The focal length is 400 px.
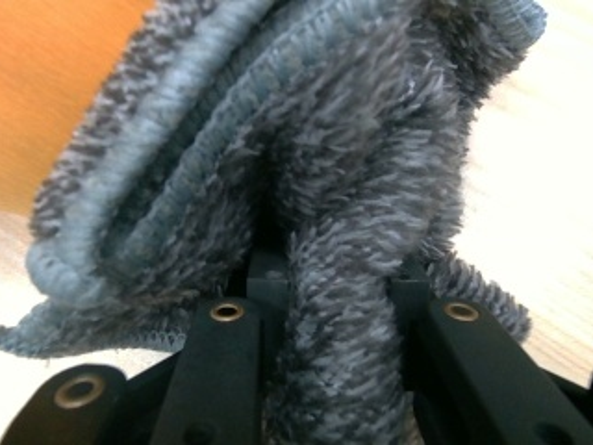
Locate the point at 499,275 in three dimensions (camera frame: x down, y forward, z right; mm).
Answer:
(16, 121, 60)

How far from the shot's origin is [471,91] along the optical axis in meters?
0.089

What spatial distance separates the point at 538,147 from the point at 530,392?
10.2 centimetres

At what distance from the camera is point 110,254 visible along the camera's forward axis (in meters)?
0.061

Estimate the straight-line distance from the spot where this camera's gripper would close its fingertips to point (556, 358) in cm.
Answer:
7.5

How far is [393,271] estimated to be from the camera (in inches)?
3.06

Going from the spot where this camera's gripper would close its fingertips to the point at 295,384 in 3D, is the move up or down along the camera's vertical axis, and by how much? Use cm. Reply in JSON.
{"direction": "down", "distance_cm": 2.3}

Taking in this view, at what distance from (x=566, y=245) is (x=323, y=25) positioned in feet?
0.338

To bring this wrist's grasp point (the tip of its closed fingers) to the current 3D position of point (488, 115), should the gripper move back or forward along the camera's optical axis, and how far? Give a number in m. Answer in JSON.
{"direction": "forward", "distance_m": 0.021}

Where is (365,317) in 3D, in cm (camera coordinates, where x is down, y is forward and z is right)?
(1.7, 7.4, 1.3)

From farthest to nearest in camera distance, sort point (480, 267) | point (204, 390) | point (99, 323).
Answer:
point (480, 267) > point (99, 323) > point (204, 390)

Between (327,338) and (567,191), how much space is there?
0.333 ft

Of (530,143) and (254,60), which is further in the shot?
(530,143)

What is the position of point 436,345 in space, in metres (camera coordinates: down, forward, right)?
(0.020, 0.067, 0.023)

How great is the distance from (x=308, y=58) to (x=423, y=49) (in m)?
0.025

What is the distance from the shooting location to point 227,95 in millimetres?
60

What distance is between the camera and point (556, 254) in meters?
0.123

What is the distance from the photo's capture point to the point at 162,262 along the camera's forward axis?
6.6 centimetres

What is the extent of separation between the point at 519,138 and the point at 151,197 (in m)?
0.120

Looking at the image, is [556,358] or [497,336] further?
[556,358]

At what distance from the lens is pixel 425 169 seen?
2.99 inches

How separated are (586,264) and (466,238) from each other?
0.125ft

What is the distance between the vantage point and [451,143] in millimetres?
78

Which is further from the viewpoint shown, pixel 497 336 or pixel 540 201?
pixel 540 201

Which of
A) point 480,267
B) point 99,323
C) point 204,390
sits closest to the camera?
point 204,390

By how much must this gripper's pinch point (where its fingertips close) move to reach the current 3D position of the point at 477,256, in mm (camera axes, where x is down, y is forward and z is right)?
(3, 4, 46)

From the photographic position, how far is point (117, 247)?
0.202 feet
